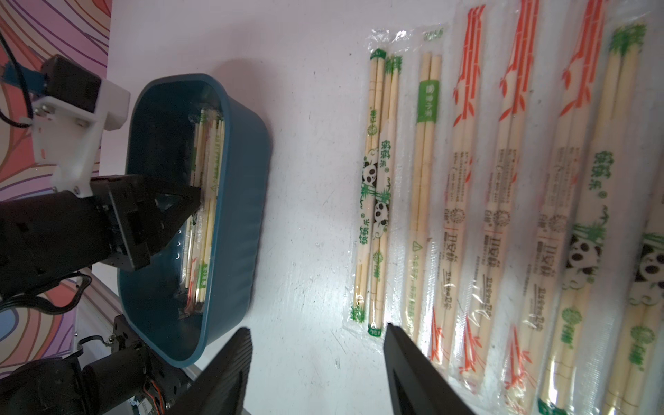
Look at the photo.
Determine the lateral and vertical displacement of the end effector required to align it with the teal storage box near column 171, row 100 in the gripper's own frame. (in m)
I'd say 0.165 meters to the left and 0.072 meters up.

